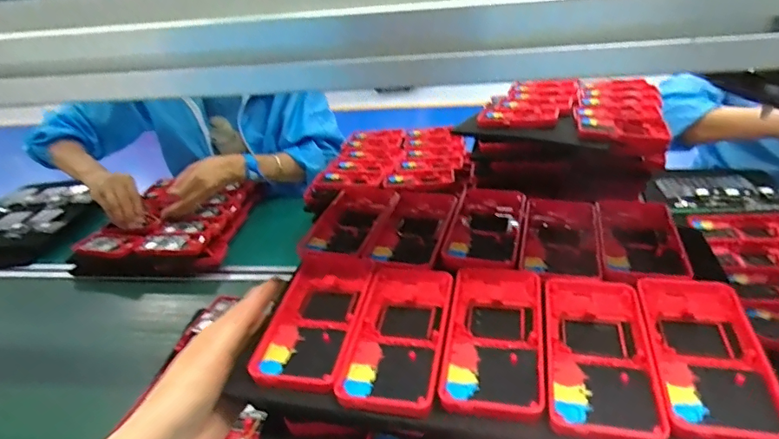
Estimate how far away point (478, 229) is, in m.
0.447
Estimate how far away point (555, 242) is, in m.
0.416
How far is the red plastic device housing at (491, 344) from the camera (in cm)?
34.5
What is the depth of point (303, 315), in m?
0.357
